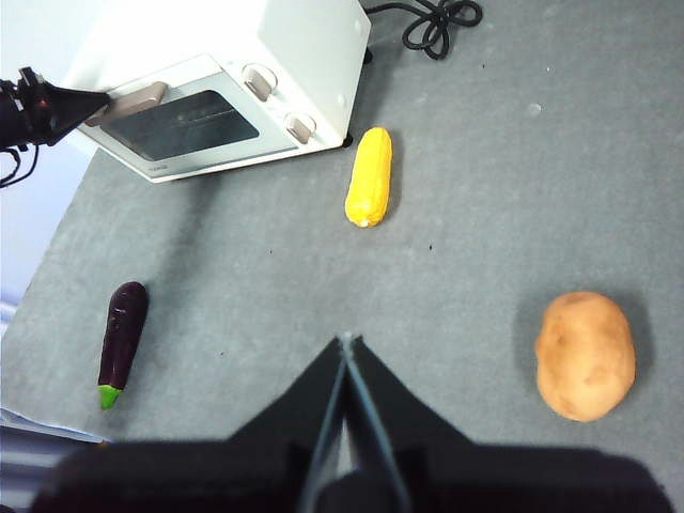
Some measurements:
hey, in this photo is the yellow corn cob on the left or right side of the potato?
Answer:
Left
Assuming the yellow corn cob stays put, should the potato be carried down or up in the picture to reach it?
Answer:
Up
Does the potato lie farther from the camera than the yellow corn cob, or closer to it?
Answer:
Closer
